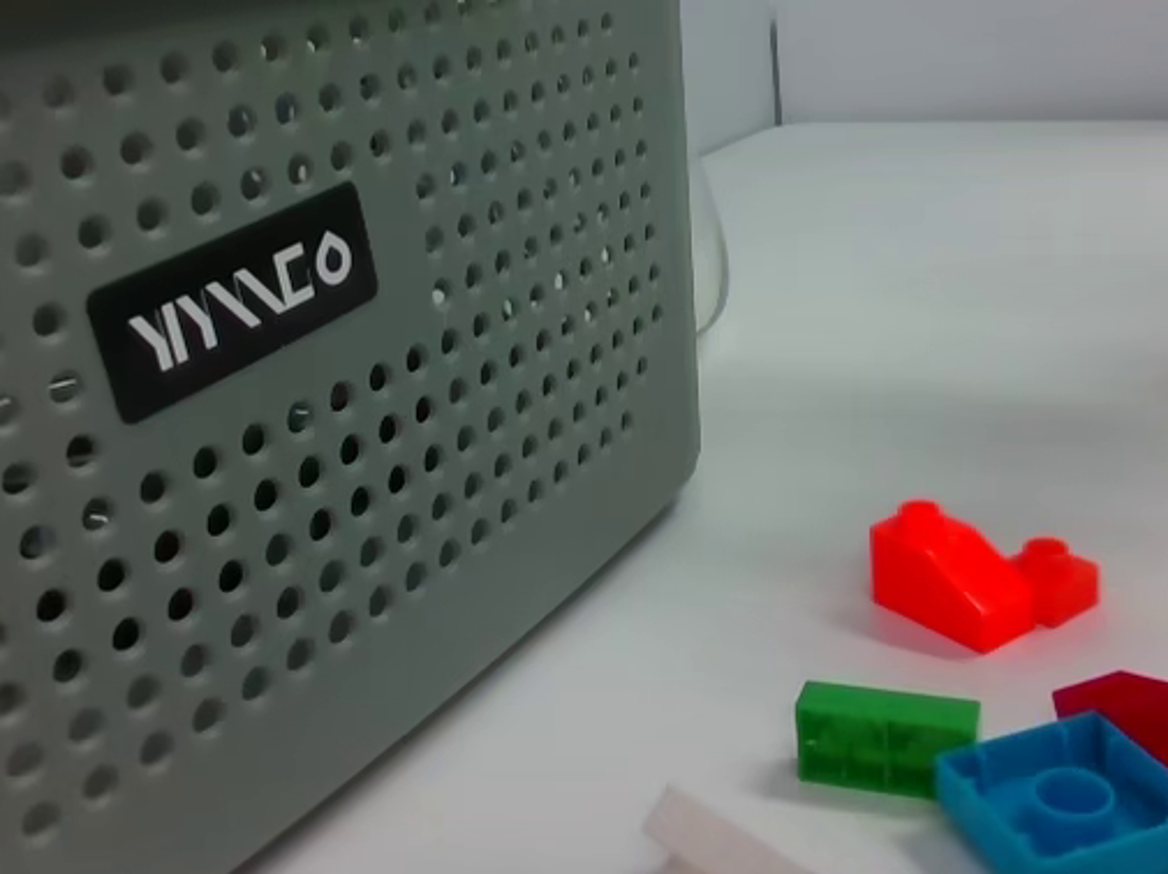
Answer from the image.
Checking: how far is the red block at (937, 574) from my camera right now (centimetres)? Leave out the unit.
30.0

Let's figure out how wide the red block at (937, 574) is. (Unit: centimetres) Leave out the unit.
2.3

